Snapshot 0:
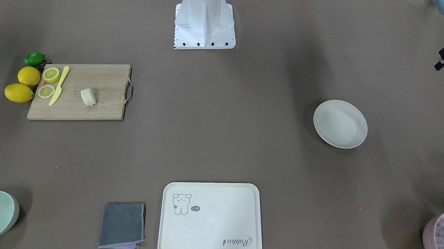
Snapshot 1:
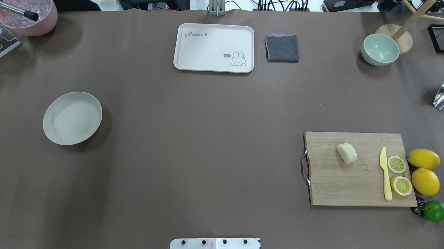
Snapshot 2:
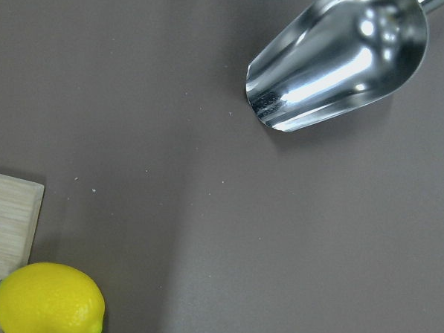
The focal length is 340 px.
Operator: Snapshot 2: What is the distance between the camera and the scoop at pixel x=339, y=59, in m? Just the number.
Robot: 0.293
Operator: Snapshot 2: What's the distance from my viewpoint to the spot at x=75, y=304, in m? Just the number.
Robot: 0.264
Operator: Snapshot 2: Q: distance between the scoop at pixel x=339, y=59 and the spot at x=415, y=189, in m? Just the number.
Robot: 0.138
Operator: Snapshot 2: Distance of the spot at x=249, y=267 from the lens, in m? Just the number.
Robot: 0.317
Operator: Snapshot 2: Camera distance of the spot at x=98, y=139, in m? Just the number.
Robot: 0.317
